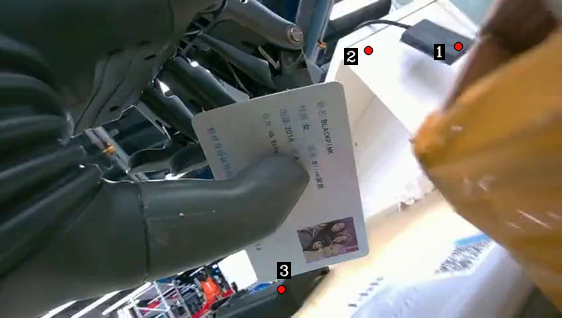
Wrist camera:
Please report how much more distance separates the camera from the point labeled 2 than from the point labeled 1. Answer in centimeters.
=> 5.3 cm
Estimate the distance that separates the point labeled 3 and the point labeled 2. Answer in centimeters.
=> 32.5 cm
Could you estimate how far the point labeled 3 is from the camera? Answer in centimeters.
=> 36.0 cm
